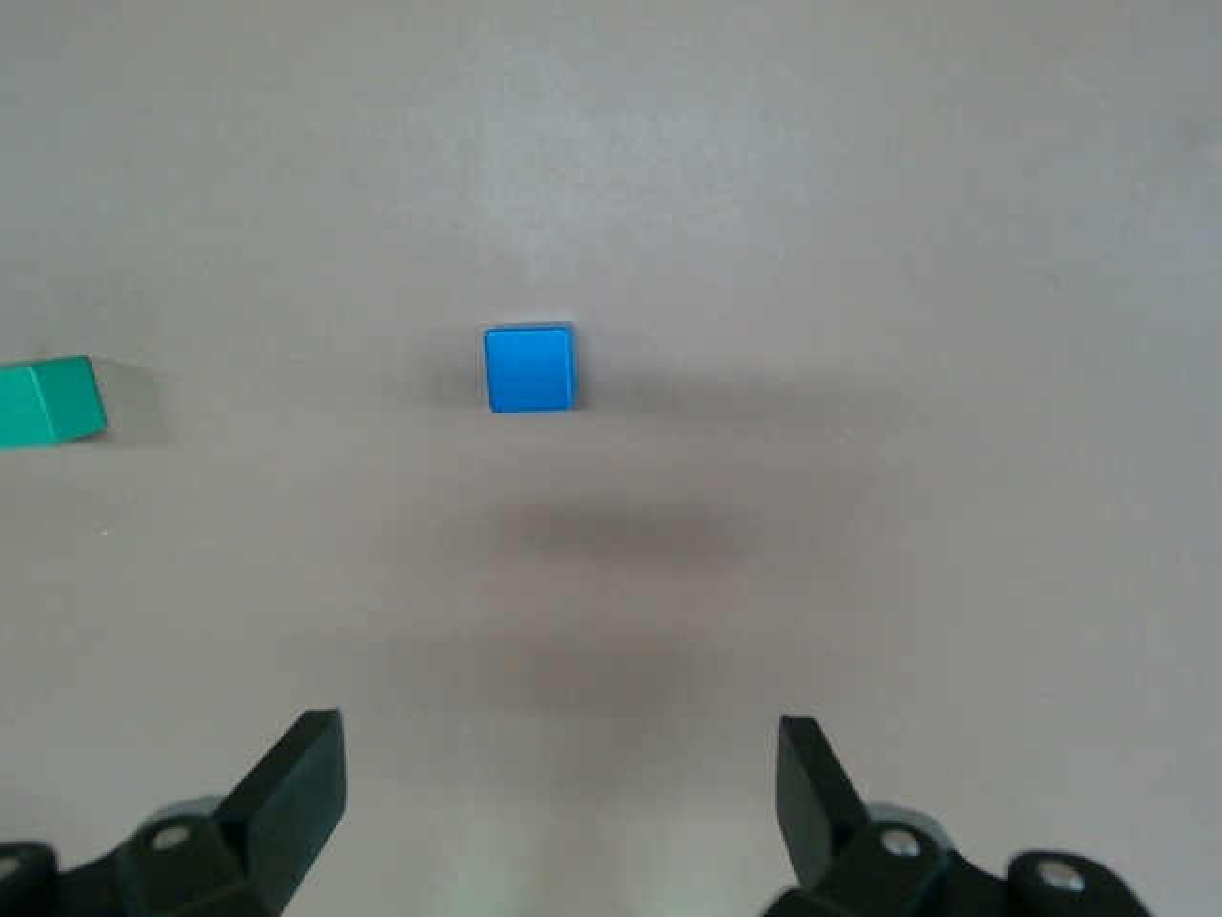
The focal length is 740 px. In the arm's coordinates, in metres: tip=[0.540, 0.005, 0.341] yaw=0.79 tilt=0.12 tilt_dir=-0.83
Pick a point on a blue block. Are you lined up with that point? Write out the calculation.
Blue block: at (527, 358)
Where the gripper would land: (597, 428)
Gap right in the image ≈ -0.040 m
Gap up in the image ≈ 0.052 m
Image right, in the arm's axes = (cos(yaw), sin(yaw)) = (cos(0.79), sin(0.79)) = (0.704, 0.710)
Image up, in the arm's axes = (-sin(yaw), cos(yaw)) = (-0.710, 0.704)
Move = gap right × image right + gap up × image up = -0.040 × (0.704, 0.710) + 0.052 × (-0.710, 0.704) = (-0.065, 0.008) m
Goal = tip + move = (0.540, 0.005) + (-0.065, 0.008) = (0.475, 0.013) m
Length of the move = √((-0.065)² + 0.008²) = 0.065 m
Lined up (within 0.02 m)? 0.065 ≥ 0.02, so no
